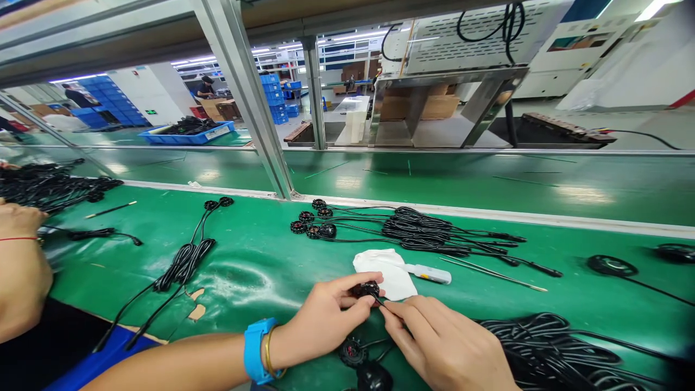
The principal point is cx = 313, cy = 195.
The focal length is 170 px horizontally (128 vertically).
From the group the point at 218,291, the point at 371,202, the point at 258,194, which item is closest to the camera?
the point at 218,291

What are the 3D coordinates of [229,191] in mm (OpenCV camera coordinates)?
(-289, -18, 587)

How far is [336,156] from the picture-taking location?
76.4cm

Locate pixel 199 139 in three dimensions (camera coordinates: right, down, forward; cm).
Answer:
(-70.2, -45.5, 105.3)

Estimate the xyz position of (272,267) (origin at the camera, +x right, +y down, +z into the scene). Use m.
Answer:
(-0.080, 0.187, 0.335)

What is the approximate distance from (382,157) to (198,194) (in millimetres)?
743

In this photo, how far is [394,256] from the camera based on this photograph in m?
0.316

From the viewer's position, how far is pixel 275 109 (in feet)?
11.693

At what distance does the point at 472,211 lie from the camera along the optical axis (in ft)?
1.343

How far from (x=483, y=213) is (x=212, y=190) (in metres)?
0.791

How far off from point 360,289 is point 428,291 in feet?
0.446

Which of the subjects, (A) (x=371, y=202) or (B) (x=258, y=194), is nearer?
(A) (x=371, y=202)

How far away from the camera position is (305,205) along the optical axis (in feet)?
1.614

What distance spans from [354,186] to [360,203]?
0.322 m

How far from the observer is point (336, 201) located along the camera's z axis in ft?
1.577

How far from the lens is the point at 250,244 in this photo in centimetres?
38.9

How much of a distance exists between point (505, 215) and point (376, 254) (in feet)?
1.113

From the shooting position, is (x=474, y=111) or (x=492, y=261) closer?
(x=492, y=261)

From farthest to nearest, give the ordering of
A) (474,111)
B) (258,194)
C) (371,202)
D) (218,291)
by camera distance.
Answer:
(474,111) → (258,194) → (371,202) → (218,291)

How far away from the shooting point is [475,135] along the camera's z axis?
63.8 cm

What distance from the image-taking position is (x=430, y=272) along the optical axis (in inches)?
11.13

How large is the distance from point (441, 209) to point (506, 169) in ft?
1.684
